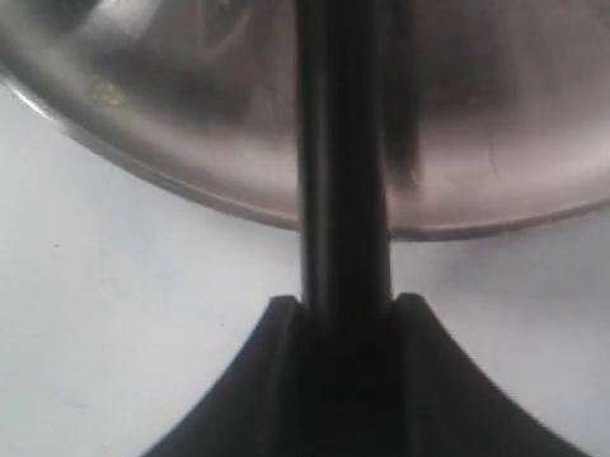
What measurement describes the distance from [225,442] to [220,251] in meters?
0.10

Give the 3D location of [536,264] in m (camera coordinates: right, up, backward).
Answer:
(0.057, -0.009, -0.151)

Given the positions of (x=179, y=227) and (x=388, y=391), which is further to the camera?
(x=179, y=227)

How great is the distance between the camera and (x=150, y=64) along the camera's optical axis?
15.2 cm

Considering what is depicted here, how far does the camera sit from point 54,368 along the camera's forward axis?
187 mm

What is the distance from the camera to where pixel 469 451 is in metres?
0.07

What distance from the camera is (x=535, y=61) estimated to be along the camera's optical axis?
0.449 ft

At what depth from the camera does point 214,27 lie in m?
0.15

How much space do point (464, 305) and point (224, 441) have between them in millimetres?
96

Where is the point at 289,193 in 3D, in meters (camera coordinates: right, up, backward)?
(-0.004, 0.009, -0.152)

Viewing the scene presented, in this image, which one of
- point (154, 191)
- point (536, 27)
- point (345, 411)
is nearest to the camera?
point (345, 411)

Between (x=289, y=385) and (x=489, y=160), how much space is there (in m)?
0.08

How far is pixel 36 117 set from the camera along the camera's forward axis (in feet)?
0.55

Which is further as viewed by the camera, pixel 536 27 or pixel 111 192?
pixel 111 192

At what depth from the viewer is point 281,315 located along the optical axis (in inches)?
4.35

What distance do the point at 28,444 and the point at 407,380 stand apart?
144 millimetres

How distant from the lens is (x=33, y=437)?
0.19 meters
